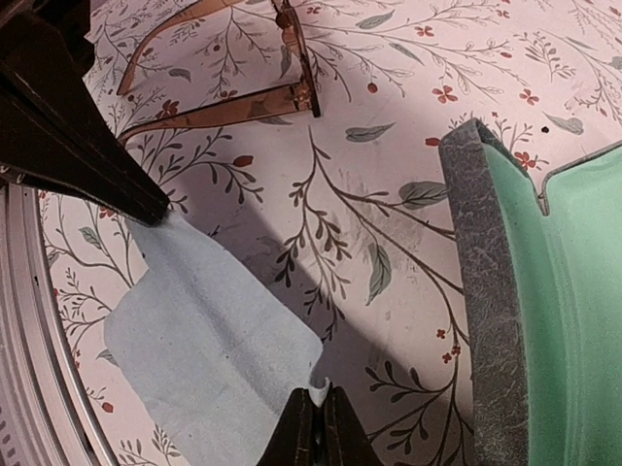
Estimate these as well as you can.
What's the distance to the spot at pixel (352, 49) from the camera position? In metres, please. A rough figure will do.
About 0.19 m from the camera.
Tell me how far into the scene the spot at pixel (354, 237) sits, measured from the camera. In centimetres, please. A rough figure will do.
Close to 15 cm.
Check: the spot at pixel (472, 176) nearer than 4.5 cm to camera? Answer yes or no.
no
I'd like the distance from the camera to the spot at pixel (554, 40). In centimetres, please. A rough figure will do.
Close to 17 cm.
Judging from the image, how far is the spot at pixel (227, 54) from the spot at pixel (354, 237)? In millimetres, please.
approx 167 mm
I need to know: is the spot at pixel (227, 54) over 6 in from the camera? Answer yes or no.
yes
